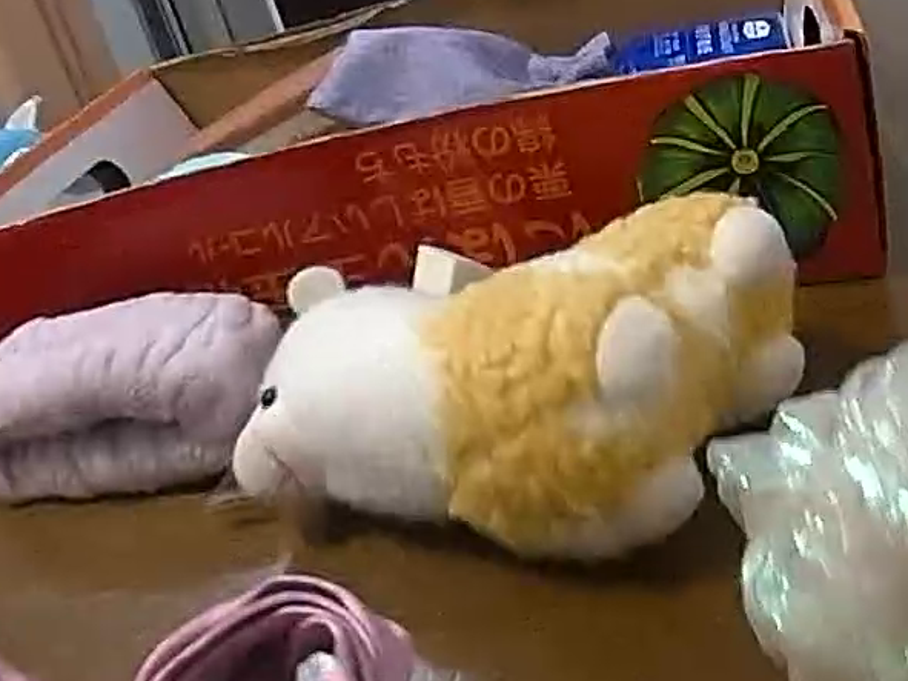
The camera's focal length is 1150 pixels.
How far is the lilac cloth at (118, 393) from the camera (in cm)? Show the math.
Physical span ≈ 5.6 cm
Opposite edges: (111, 305), (128, 494)
Span in the image = √((128 - 111)² + (494 - 305)²) = 190 px
Depth = focal length × physical span / span in the image = 1150 × 5.6 / 190 = 33.9 cm
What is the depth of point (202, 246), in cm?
35.5
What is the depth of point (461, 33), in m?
0.479
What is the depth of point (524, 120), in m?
0.301
